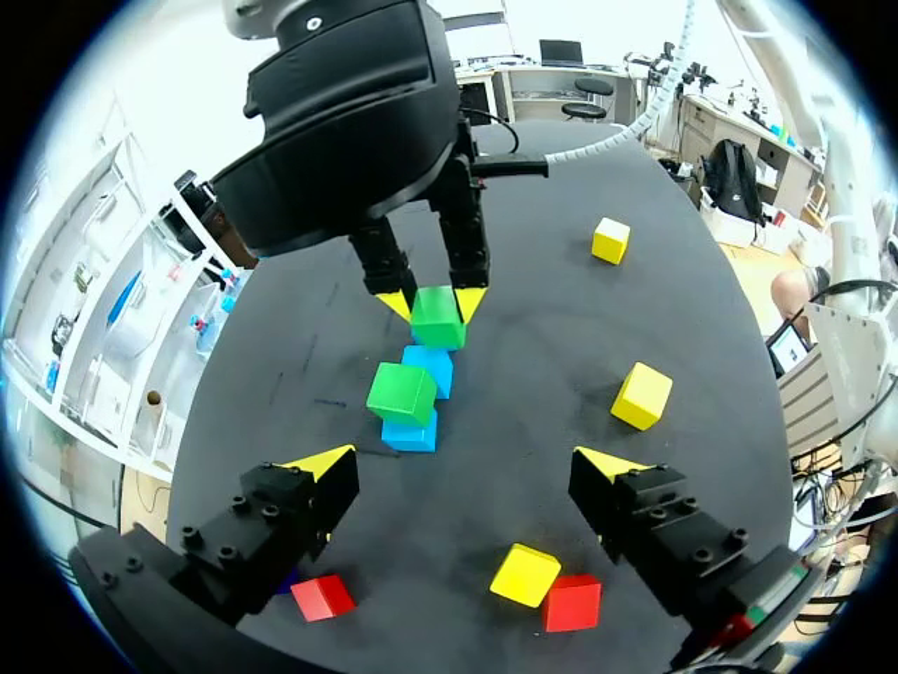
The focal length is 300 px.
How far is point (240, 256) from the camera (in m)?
1.355
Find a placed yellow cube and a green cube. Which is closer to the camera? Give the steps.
Placed yellow cube: at (612, 235), depth ≈ 23.7 cm
Green cube: at (438, 326), depth ≈ 18.2 cm
Depths: 18.2 < 23.7
Closer to the camera: green cube
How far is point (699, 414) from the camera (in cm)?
16.9
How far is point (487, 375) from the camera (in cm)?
22.4
